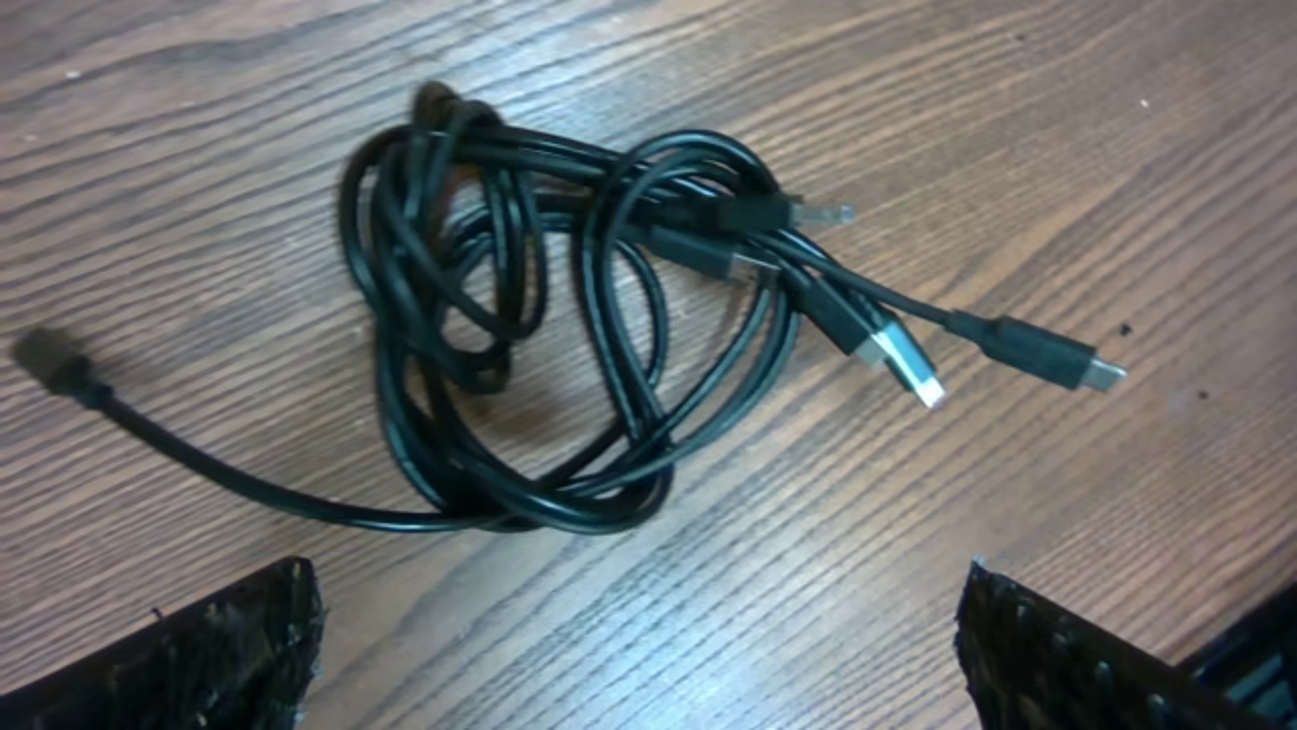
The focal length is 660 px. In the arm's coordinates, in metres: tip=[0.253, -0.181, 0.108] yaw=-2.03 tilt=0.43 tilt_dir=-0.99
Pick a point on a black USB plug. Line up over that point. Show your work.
Black USB plug: at (1056, 357)
Going straight down, the gripper lands at: (563, 437)
Gap right in the picture ≈ 0.117 m
Gap up in the picture ≈ 0.031 m
Picture right, in the arm's axes = (cos(yaw), sin(yaw)) = (cos(-2.03), sin(-2.03)) = (-0.443, -0.896)
Picture up, in the arm's axes = (-sin(yaw), cos(yaw)) = (0.896, -0.443)
Move = gap right * picture right + gap up * picture up = 0.117 * (-0.443, -0.896) + 0.031 * (0.896, -0.443) = (-0.024, -0.119) m
New position = tip + move = (0.253, -0.181) + (-0.024, -0.119) = (0.229, -0.300) m
Distance to move = sqrt((-0.024)^2 + (-0.119)^2) = 0.121 m
Lined up to begin with (within 0.02 m)? 0.121 >= 0.02, so no
